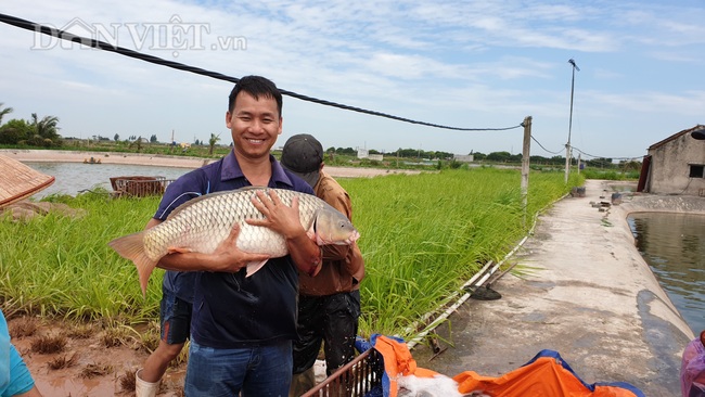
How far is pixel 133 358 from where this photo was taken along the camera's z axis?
10.5ft

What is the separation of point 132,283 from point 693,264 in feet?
36.1

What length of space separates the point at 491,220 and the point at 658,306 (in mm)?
2382

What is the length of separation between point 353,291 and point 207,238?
3.62 feet

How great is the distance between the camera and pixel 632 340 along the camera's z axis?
4031 mm

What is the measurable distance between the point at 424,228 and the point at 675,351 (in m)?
2.51

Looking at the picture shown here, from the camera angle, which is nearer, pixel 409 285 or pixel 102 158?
pixel 409 285

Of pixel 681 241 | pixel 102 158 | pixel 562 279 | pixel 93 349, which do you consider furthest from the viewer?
pixel 102 158

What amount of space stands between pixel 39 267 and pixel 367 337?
279cm

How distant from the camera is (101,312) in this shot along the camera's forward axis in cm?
366

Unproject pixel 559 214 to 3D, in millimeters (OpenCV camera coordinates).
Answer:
(5351, 407, 12852)

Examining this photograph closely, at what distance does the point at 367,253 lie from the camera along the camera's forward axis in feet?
13.8

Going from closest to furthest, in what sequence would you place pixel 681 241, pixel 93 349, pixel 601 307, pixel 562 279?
pixel 93 349 < pixel 601 307 < pixel 562 279 < pixel 681 241

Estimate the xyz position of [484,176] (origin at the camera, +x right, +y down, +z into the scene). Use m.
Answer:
(5.05, -0.85, 19.03)

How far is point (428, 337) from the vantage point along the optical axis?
3.64 meters

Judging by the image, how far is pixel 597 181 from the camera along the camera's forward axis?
3372 cm

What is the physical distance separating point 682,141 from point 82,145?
59275 mm

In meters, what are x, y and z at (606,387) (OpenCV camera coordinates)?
(1.20, 0.89, 2.34)

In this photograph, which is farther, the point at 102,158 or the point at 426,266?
the point at 102,158

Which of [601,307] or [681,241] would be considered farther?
[681,241]

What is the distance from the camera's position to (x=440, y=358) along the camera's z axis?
3473mm

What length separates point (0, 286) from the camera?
4023 millimetres

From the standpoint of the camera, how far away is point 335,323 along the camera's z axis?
2.39 metres
